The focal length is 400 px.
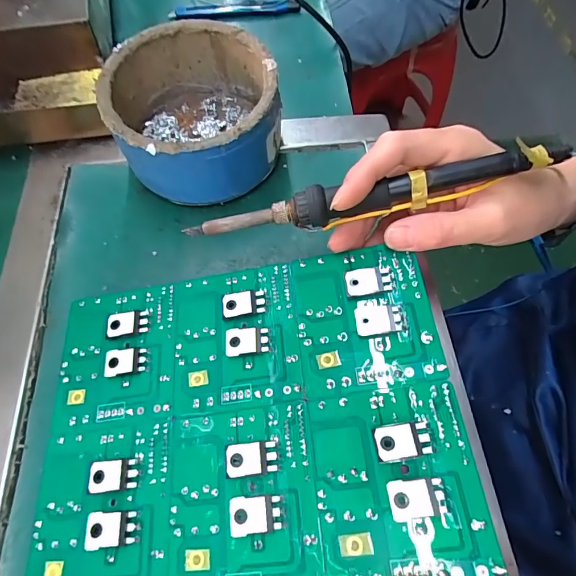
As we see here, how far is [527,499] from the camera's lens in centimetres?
30.1

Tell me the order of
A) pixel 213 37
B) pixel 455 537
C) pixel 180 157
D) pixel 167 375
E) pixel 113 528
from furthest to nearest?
pixel 213 37, pixel 180 157, pixel 167 375, pixel 113 528, pixel 455 537

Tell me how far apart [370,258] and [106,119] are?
0.629 feet

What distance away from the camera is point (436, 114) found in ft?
3.795

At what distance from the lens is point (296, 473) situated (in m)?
0.190

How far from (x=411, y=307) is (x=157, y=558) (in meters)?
0.175

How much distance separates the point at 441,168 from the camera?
0.211m

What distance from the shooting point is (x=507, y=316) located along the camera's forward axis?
0.368 metres

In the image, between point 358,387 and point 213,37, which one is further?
point 213,37

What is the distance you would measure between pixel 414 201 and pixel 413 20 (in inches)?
30.86

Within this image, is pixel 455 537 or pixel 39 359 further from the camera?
pixel 39 359

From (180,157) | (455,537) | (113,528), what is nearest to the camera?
(455,537)

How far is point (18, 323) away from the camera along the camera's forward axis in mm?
260

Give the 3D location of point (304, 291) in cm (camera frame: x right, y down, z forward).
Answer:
(1.0, 0.2, 23.1)

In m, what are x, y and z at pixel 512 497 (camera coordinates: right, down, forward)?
(0.175, 0.164, 0.311)

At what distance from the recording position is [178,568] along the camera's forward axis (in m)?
0.182

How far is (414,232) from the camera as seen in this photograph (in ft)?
0.716

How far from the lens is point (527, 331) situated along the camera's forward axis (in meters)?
0.344

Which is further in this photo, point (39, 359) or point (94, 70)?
point (94, 70)

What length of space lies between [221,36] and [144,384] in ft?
0.823

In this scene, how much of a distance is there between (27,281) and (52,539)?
16.3cm

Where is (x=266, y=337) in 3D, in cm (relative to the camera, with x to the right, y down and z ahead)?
(-1.2, 2.8, 22.1)

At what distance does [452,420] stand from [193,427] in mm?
129
